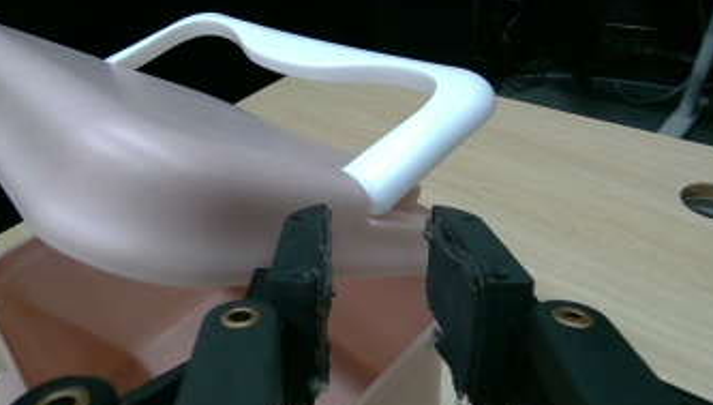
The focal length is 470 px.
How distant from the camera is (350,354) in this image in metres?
0.314

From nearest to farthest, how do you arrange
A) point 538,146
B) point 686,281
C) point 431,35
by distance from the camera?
1. point 686,281
2. point 538,146
3. point 431,35

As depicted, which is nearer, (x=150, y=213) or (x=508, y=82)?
(x=150, y=213)

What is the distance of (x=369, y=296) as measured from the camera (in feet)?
0.927

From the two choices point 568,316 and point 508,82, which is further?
point 508,82

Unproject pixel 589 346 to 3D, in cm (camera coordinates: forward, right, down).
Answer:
(6.3, 3.2, 1.9)

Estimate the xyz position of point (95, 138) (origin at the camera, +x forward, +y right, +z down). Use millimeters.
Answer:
(109, -63, -15)

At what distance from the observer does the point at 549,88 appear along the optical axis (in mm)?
1877

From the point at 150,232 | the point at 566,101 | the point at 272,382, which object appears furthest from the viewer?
the point at 566,101

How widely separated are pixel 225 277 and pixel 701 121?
1895 millimetres

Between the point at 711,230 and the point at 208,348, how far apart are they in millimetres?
434

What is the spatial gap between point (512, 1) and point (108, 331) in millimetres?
1948

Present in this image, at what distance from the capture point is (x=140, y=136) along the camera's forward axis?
10.0cm

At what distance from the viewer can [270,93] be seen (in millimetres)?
664

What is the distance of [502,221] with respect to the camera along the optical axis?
0.409 meters

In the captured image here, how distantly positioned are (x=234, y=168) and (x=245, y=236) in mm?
15

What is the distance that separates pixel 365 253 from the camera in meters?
0.146

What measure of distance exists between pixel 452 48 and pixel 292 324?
1.696 metres

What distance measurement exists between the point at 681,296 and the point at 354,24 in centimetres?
149.7

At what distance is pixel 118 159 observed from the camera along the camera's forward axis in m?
0.107

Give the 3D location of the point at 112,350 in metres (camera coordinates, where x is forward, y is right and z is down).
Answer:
(0.318, -0.172, 0.104)

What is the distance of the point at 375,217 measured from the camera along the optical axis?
0.486ft

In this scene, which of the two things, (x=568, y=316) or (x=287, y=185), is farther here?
(x=287, y=185)
